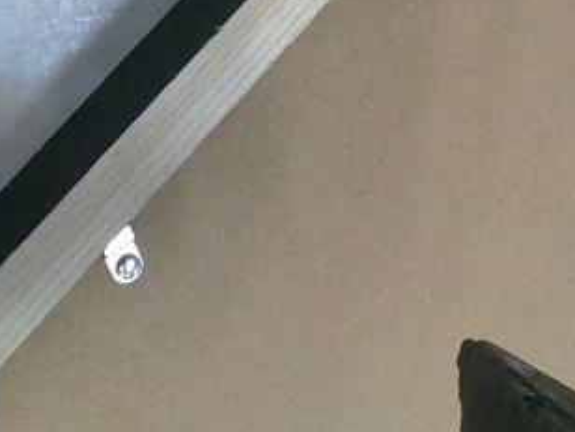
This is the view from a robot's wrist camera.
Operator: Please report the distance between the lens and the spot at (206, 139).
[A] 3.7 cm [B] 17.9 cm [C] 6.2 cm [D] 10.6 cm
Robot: [B]
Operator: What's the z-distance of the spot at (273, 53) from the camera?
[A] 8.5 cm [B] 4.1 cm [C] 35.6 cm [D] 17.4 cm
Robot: [D]
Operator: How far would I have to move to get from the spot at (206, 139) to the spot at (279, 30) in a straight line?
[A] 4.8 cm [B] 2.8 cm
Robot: [B]
